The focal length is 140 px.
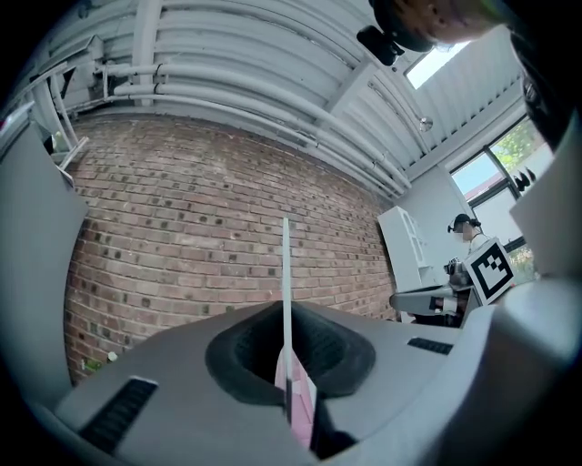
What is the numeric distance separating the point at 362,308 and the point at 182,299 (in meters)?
1.102

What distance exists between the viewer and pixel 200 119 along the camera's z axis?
855 mm

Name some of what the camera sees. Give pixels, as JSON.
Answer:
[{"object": "notebook", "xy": [285, 291]}]

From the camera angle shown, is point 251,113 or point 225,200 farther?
point 251,113

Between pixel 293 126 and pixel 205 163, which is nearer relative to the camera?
pixel 205 163

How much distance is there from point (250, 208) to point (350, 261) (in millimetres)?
815

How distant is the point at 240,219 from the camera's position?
712 mm

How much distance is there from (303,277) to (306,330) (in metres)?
0.701

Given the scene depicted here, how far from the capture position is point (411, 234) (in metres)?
1.159

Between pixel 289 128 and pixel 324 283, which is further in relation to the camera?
pixel 289 128

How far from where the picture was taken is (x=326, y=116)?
948 mm

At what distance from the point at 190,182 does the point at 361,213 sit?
1.528m

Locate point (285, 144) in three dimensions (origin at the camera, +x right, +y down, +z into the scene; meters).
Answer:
(-0.053, -0.896, 1.233)

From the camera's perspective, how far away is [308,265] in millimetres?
805

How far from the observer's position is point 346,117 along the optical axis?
1253 mm

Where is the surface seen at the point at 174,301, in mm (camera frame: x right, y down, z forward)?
(-472, 277, 425)

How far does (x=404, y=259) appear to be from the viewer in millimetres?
1101

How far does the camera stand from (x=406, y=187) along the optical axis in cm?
186.3
